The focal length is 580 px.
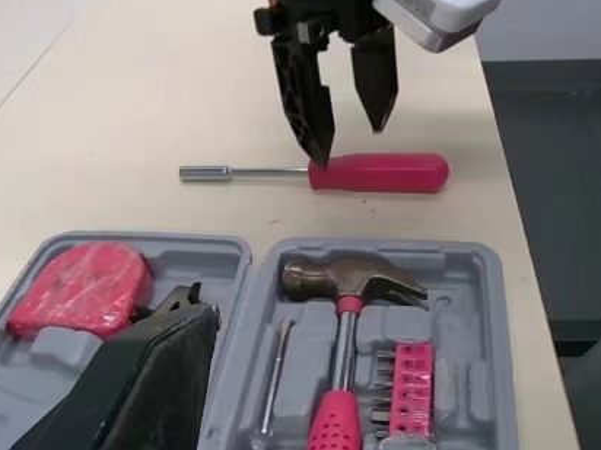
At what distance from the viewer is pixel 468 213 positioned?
334 mm

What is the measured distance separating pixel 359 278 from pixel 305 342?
43mm

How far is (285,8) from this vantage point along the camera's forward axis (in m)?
0.278

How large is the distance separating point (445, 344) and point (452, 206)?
0.361 ft

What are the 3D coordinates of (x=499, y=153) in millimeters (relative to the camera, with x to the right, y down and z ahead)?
(132, -48, 372)

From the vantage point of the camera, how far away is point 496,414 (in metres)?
0.222

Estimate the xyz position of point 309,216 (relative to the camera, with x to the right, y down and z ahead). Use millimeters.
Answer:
(7, -5, 348)

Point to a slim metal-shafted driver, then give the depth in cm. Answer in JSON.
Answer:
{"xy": [267, 404], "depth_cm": 24.3}

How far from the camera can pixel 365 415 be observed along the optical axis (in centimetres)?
23.9

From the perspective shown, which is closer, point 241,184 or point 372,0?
point 372,0

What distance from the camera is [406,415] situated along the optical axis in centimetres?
22.6

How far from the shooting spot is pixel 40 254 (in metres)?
0.328

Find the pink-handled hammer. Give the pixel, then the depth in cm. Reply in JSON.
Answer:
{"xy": [336, 395], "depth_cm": 23.8}

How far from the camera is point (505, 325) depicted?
0.252 metres

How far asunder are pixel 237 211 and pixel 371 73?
0.115m

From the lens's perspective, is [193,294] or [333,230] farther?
[333,230]

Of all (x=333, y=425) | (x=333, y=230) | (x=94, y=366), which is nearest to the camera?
(x=94, y=366)

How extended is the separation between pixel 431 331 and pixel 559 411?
0.066 meters

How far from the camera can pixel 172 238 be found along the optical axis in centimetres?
32.0
